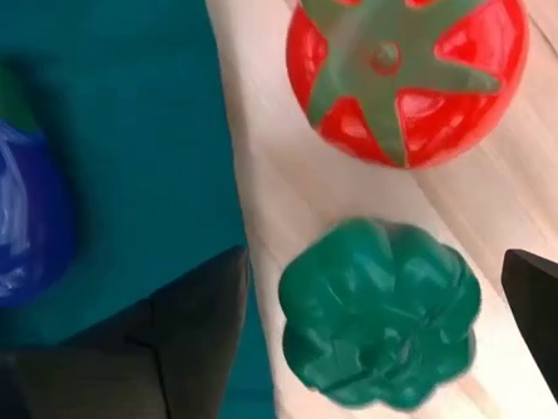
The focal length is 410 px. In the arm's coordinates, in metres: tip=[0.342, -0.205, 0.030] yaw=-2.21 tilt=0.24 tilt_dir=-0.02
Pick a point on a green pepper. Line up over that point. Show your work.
Green pepper: pixel (378, 312)
Spot straight below the gripper: (373, 267)
Offset right in the picture ≈ 0.003 m
Offset up in the picture ≈ -0.004 m
Picture right, in the arm's axes = (cos(yaw), sin(yaw)) = (cos(-2.21), sin(-2.21)) = (-0.597, -0.803)
Picture up, in the arm's axes = (-sin(yaw), cos(yaw)) = (0.803, -0.597)
Move = offset right × picture right + offset up × picture up = 0.003 × (-0.597, -0.803) + (-0.004) × (0.803, -0.597) = (-0.005, 0.000) m
Goal = tip + move = (0.342, -0.205) + (-0.005, 0.000) = (0.337, -0.205) m
Distance to move = √((-0.005)² + 0.000²) = 0.005 m
Lined up before the move (within 0.02 m)? 0.005 < 0.02, so yes
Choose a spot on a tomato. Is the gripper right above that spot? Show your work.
Tomato: pixel (403, 60)
Spot straight below the gripper: (373, 267)
Offset right in the picture ≈ 0.007 m
Offset up in the picture ≈ 0.050 m
Picture right, in the arm's axes = (cos(yaw), sin(yaw)) = (cos(-2.21), sin(-2.21)) = (-0.597, -0.803)
Picture up, in the arm's axes = (-sin(yaw), cos(yaw)) = (0.803, -0.597)
Move = offset right × picture right + offset up × picture up = 0.007 × (-0.597, -0.803) + 0.050 × (0.803, -0.597) = (0.036, -0.035) m
Goal = tip + move = (0.342, -0.205) + (0.036, -0.035) = (0.378, -0.240) m
Distance to move = √(0.036² + (-0.035)²) = 0.050 m
Lined up (within 0.02 m)? 0.050 ≥ 0.02, so no
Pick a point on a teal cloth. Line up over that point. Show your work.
Teal cloth: pixel (88, 69)
Spot straight below the gripper: (373, 267)
Offset right in the picture ≈ -0.093 m
Offset up in the picture ≈ 0.056 m
Picture right, in the arm's axes = (cos(yaw), sin(yaw)) = (cos(-2.21), sin(-2.21)) = (-0.597, -0.803)
Picture up, in the arm's axes = (-sin(yaw), cos(yaw)) = (0.803, -0.597)
Move = offset right × picture right + offset up × picture up = -0.093 × (-0.597, -0.803) + 0.056 × (0.803, -0.597) = (0.100, 0.041) m
Goal = tip + move = (0.342, -0.205) + (0.100, 0.041) = (0.442, -0.164) m
Distance to move = √(0.100² + 0.041²) = 0.108 m
Lined up before the move (within 0.02 m)? 0.108 ≥ 0.02, so no
